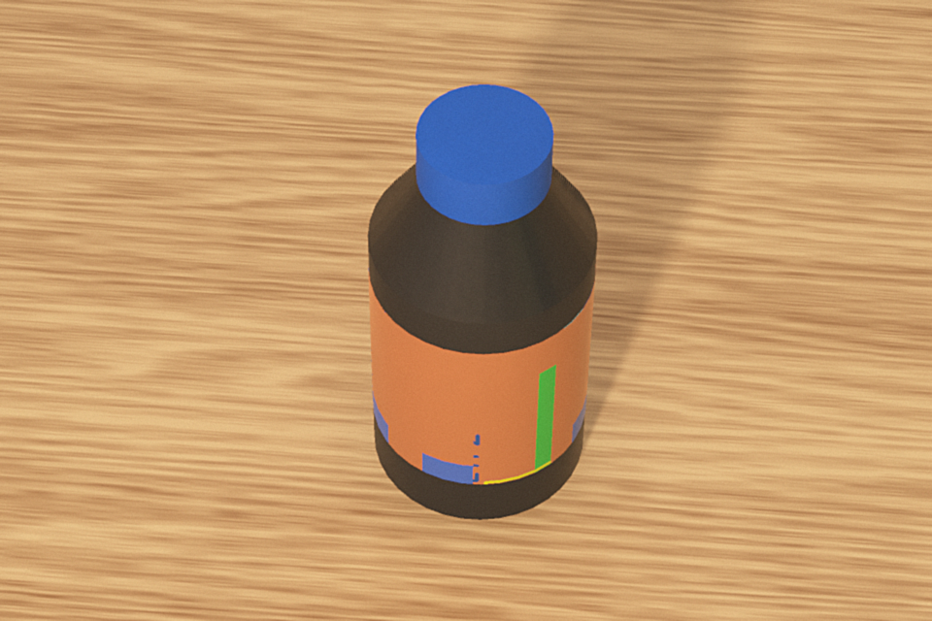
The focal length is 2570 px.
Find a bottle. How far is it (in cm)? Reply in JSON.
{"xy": [481, 310], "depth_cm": 56.8}
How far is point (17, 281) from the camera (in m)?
0.67
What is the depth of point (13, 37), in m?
0.73
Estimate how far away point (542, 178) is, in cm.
55.8
